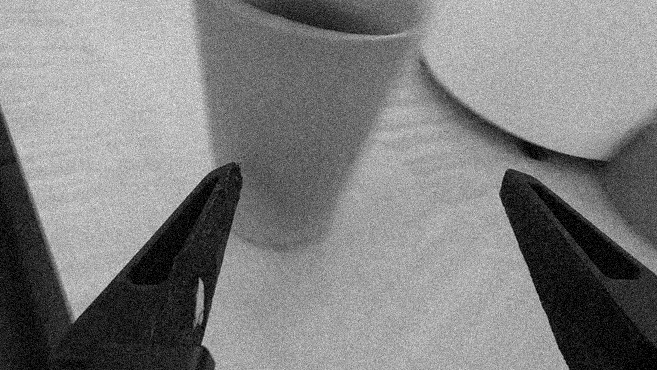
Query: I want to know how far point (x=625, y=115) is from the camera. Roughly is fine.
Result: 257mm
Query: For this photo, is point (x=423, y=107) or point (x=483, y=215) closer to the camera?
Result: point (x=483, y=215)
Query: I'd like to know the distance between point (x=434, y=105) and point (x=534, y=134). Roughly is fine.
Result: 80mm
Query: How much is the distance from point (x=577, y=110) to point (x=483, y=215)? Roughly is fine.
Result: 115mm
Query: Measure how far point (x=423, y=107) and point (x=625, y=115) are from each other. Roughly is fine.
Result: 146mm
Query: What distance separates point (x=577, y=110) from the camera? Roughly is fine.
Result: 257mm
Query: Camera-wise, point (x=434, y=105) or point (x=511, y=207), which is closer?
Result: point (x=511, y=207)
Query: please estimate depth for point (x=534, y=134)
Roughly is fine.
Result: 271mm
